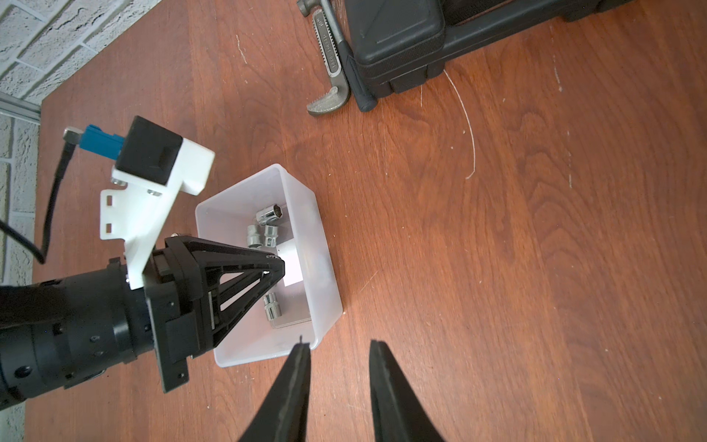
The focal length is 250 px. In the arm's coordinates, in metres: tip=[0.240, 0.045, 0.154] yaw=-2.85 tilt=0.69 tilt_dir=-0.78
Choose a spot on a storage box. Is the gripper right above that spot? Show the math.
Storage box: pixel (241, 197)
Where the gripper would land: (401, 295)
Error right in the image ≈ -0.150 m
Error up in the image ≈ 0.087 m
Image right, in the arm's axes = (cos(yaw), sin(yaw)) = (cos(-2.85), sin(-2.85)) = (-0.958, -0.287)
Image up, in the arm's axes = (-sin(yaw), cos(yaw)) = (0.287, -0.958)
Move = error right × image right + error up × image up = -0.150 × (-0.958, -0.287) + 0.087 × (0.287, -0.958) = (0.169, -0.040) m
New position = tip + move = (0.240, 0.045) + (0.169, -0.040) = (0.409, 0.005) m
Distance to move = √(0.169² + (-0.040)²) = 0.174 m
Lined up (within 0.02 m)? 0.174 ≥ 0.02, so no
